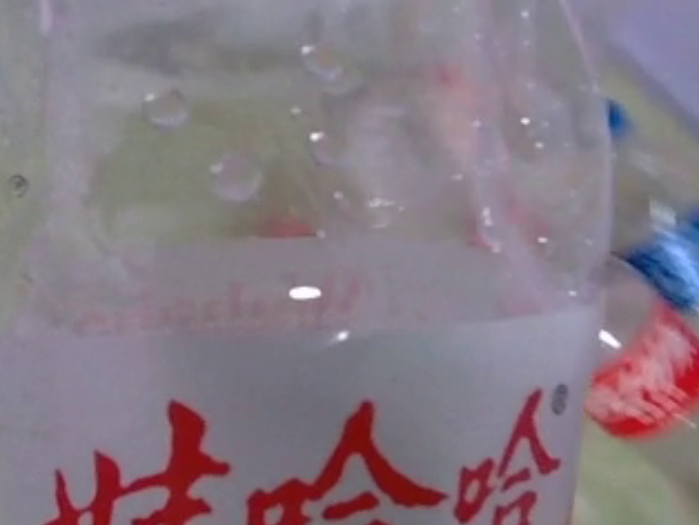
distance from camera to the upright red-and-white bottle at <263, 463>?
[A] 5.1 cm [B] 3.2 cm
A
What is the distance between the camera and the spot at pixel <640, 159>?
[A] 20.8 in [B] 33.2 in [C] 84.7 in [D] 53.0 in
A
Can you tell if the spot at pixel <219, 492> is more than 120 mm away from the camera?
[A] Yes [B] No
B
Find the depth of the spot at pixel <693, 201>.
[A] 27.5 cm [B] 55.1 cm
B
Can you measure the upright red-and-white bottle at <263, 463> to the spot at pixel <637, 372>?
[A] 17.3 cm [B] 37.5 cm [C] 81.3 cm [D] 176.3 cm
B
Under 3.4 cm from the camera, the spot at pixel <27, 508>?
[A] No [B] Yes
A
